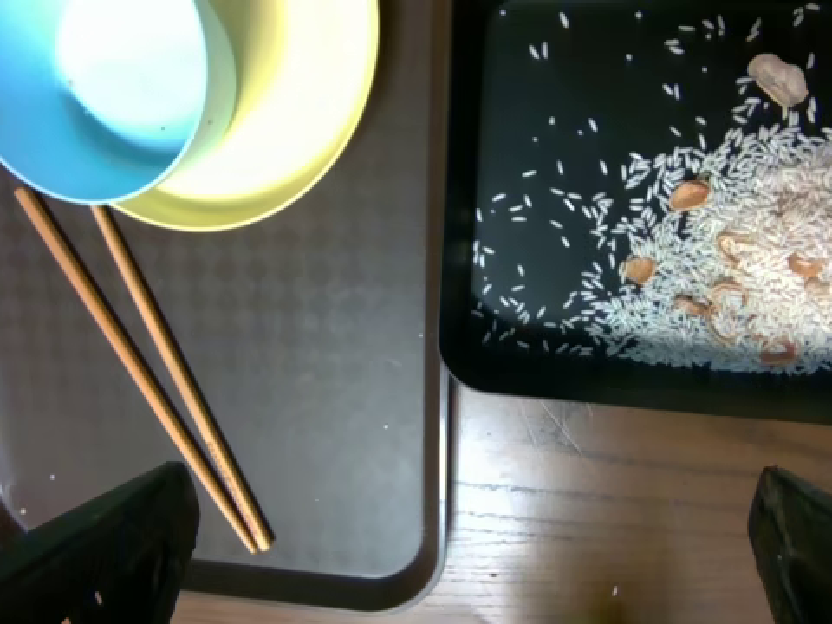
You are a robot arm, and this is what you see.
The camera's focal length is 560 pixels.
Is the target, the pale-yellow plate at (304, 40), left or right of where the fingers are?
left

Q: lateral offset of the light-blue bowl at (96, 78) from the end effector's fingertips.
left: 187 mm

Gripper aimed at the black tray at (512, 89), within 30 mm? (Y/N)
N

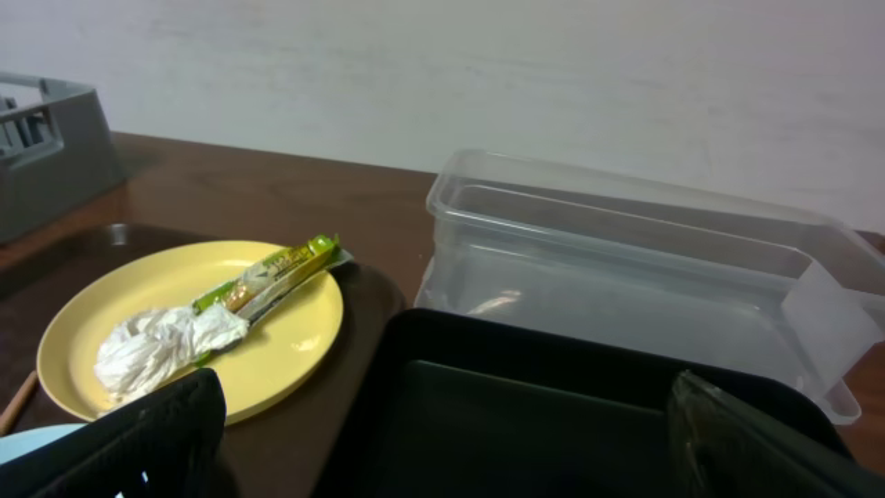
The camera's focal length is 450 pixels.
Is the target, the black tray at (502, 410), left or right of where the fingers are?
right

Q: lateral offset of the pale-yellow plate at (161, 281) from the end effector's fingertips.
left: 220 mm

